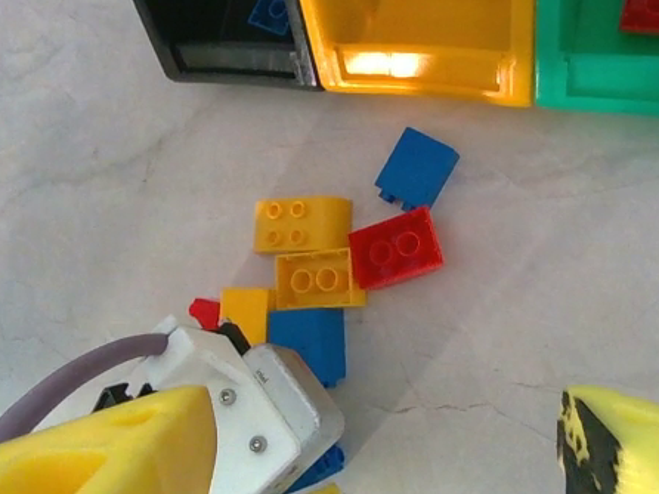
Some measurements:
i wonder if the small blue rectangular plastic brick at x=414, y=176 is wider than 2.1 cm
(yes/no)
Yes
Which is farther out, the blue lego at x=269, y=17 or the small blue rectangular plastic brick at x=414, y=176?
The blue lego
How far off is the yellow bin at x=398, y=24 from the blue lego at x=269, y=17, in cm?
Around 8.7 cm
